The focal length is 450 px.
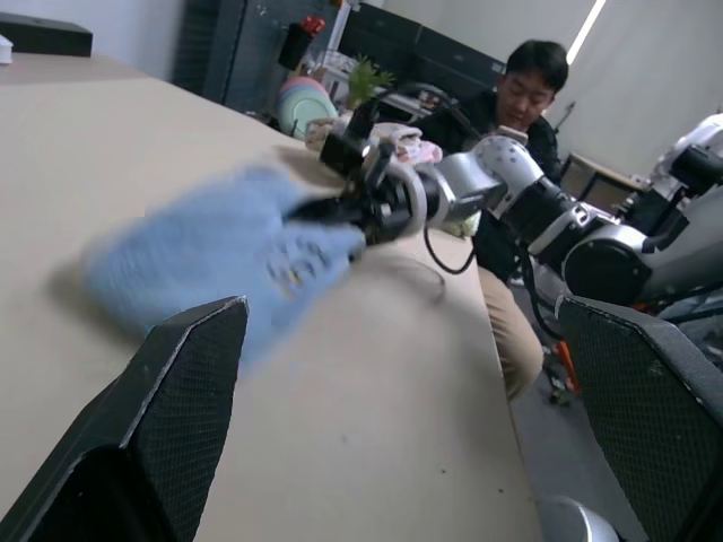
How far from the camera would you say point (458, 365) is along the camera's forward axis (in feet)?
1.19

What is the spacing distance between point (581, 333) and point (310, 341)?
23.3cm

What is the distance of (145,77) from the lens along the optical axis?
2.485 ft

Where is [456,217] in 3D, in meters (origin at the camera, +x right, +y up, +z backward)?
(0.090, 0.052, -0.413)

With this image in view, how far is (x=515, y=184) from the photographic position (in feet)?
1.34

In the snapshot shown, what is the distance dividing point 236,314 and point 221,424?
0.02 m

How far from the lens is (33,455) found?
0.583 ft

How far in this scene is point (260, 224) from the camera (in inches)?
12.01

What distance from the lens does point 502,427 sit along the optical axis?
1.024 feet

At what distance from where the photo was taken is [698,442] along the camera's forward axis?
0.06m

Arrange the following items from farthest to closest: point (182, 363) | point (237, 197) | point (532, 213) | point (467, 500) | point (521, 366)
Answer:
1. point (521, 366)
2. point (532, 213)
3. point (237, 197)
4. point (467, 500)
5. point (182, 363)

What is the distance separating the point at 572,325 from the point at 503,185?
13.43 inches

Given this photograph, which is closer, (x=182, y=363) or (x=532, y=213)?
(x=182, y=363)

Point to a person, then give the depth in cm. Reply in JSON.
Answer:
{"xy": [525, 95], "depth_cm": 123.9}

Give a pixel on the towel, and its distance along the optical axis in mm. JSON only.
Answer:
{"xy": [216, 254], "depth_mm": 278}

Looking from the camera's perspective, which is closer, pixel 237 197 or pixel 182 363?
pixel 182 363

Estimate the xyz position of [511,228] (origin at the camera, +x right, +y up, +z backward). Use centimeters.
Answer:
(14.6, 4.3, -42.8)

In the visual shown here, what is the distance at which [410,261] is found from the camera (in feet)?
1.67

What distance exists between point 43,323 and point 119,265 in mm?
48
